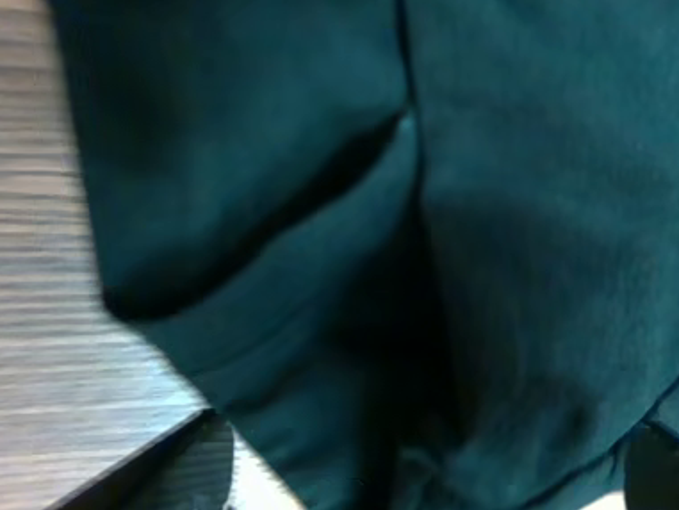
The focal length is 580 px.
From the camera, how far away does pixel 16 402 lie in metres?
0.161

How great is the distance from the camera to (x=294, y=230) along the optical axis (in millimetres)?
138

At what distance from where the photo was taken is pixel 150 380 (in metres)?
0.161

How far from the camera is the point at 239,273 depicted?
142 millimetres

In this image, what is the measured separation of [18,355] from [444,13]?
129mm

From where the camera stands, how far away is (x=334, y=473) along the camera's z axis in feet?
0.556

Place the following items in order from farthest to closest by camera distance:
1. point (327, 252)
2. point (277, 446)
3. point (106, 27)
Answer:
point (277, 446)
point (327, 252)
point (106, 27)

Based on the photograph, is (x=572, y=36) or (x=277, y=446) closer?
(x=572, y=36)

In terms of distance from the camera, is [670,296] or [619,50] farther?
[670,296]

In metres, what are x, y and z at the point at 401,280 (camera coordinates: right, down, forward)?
(0.016, 0.007, 0.149)

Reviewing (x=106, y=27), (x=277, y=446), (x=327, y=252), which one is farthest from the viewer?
(x=277, y=446)

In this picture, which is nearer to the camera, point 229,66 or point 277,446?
point 229,66

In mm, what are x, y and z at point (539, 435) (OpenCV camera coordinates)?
(58, 53, 163)

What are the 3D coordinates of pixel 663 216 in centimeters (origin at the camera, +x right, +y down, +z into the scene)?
(8.7, -1.0, 14.3)

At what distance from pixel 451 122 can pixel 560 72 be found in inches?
1.08

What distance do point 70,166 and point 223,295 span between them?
42 mm

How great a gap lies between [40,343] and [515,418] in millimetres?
125

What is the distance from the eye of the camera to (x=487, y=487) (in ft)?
0.559

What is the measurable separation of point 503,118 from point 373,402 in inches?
3.32

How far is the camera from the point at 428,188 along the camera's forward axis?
5.43 inches

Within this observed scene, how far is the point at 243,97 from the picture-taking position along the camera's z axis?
0.409 ft

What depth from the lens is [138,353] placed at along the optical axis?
157 millimetres
